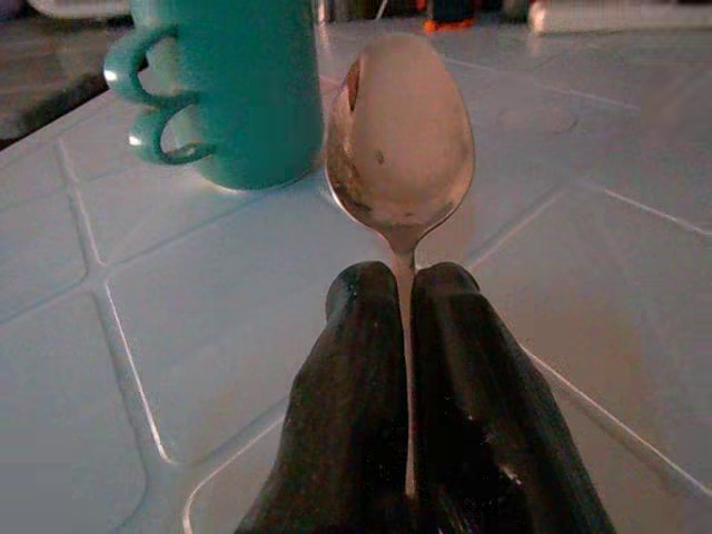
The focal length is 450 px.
what is distance of the point at (110, 464) to the camera
A rough figure will do. Reply in plain English.
119 millimeters.

I want to know how far the point at (556, 177) is from the camera. A rough figure will do. Reply in plain English.
Somewhere near 223 millimeters.

From where the camera stands, is the point at (338, 346) or the point at (653, 417) closer? Reply in plain English.
Going with the point at (338, 346).

the point at (130, 57) or the point at (189, 110) nearer to camera
Reply in plain English.
The point at (130, 57) is closest.

